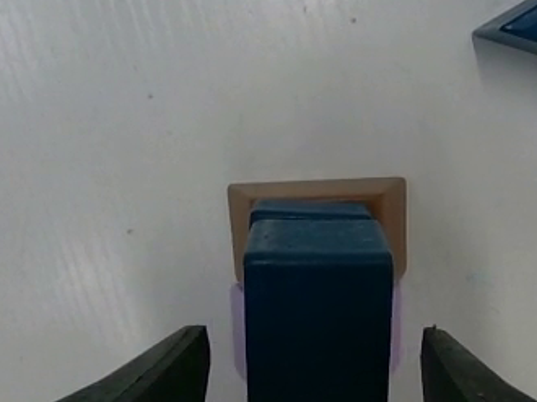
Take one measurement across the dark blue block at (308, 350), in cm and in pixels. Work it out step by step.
Real size ~ 2.9 cm
Opposite edges: (246, 350), (389, 350)
Size in the image = 389 - 246 = 143 px
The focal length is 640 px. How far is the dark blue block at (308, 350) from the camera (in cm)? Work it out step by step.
Depth = focal length * real size / size in the image = 640 * 2.9 / 143 = 13.0 cm
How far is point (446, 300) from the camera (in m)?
0.202
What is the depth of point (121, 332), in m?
0.203
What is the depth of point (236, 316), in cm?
20.2
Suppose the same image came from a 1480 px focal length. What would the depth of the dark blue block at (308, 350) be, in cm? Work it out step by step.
Depth = focal length * real size / size in the image = 1480 * 2.9 / 143 = 30.0 cm
